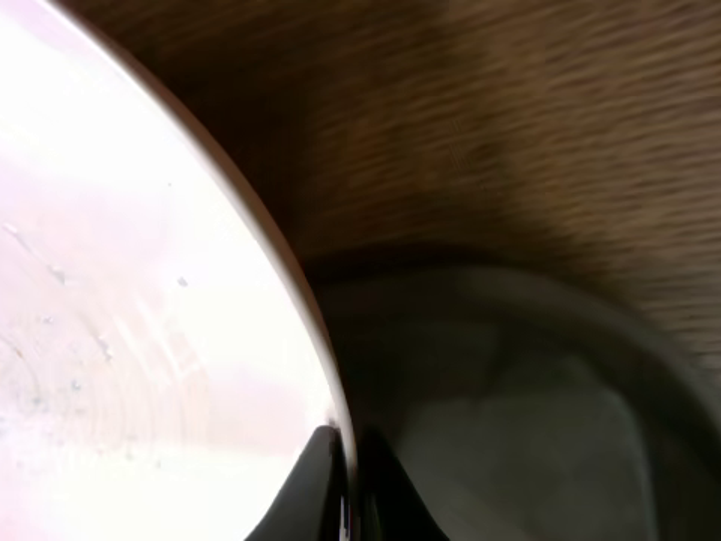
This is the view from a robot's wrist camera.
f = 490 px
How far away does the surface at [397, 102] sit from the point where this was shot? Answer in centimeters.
Roughly 9.5 cm.
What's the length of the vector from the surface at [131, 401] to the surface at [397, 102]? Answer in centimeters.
It's about 8.4 cm.
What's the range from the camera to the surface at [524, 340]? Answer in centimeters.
The camera is 10.0 cm from the surface at [524, 340].
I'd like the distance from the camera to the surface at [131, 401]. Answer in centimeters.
The camera is 10.5 cm from the surface at [131, 401].
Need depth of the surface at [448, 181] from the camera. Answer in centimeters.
The surface at [448, 181] sits about 9.6 cm away.
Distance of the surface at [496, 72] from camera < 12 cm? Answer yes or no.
yes
